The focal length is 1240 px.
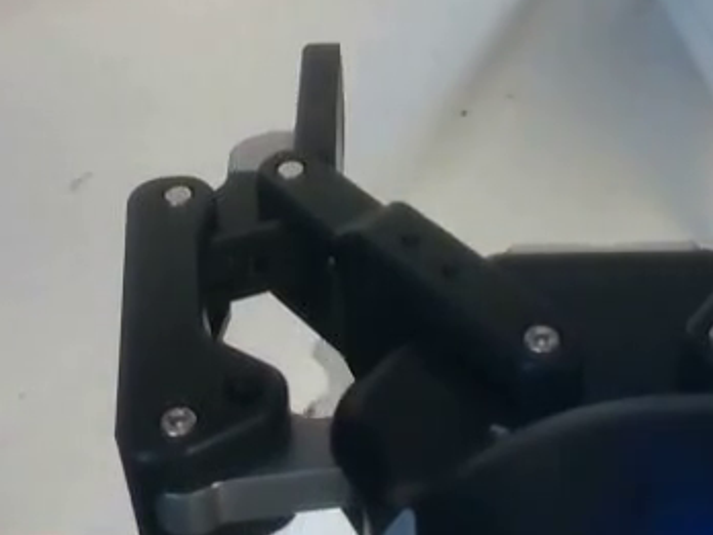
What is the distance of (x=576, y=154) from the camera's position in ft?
2.17

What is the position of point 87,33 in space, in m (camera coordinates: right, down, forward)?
(-0.122, -0.106, 0.569)

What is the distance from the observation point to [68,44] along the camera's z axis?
22.49 inches

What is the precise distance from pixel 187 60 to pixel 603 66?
208mm

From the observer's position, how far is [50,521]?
2.681 ft

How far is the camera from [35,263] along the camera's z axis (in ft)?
2.17

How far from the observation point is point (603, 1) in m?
0.60

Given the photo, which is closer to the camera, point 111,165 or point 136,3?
point 136,3

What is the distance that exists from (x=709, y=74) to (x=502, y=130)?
0.442ft

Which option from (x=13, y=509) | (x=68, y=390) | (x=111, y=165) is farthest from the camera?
(x=13, y=509)

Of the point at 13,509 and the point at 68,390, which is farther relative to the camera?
the point at 13,509

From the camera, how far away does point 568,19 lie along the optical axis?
603mm

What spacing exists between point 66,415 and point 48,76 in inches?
9.58

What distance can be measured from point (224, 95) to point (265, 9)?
0.05m

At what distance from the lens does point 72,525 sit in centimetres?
82.3

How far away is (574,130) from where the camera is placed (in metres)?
0.65

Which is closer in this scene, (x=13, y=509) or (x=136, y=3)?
(x=136, y=3)

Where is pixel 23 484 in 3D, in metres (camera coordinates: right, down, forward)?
(-0.207, 0.135, 0.788)

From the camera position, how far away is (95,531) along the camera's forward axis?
831mm

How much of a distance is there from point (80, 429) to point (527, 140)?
0.32 m

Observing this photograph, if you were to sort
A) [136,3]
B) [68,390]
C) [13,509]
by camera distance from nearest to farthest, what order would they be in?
[136,3] → [68,390] → [13,509]

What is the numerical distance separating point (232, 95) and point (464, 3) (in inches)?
4.72

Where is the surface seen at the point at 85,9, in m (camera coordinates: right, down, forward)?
(-0.121, -0.115, 0.560)
